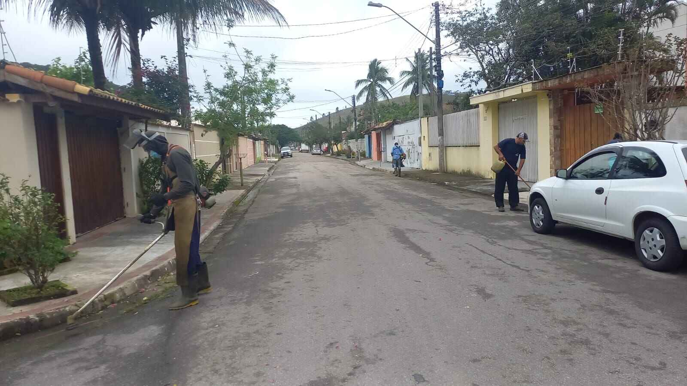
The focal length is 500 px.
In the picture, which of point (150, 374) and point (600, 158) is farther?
point (600, 158)

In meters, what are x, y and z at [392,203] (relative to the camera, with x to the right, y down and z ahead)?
(1.29, 0.28, 13.21)

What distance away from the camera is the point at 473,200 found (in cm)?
1364

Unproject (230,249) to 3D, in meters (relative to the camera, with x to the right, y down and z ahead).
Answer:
(-1.90, 0.95, 8.37)

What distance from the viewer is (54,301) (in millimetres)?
5391

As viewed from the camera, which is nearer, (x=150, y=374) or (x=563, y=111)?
(x=150, y=374)

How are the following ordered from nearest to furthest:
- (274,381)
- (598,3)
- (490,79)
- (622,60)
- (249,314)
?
(274,381) → (249,314) → (622,60) → (598,3) → (490,79)

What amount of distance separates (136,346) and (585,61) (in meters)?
19.9

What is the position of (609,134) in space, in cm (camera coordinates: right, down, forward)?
(715, -158, 1337)

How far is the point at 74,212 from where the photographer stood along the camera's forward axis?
29.1ft

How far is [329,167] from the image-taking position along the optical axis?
35.2 meters

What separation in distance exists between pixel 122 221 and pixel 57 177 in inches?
111

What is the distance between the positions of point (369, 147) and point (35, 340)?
43391 millimetres

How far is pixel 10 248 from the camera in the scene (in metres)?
5.31

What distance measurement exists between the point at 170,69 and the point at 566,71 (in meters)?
15.4

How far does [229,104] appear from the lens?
15.7 metres

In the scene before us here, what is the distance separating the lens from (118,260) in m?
7.22

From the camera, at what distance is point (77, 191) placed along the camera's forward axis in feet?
29.6

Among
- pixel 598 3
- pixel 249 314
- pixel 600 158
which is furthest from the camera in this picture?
pixel 598 3

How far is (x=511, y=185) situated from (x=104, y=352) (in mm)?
8817

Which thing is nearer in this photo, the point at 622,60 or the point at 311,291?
the point at 311,291

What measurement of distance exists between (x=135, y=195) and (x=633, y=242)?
996cm

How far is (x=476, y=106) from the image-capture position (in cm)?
2558
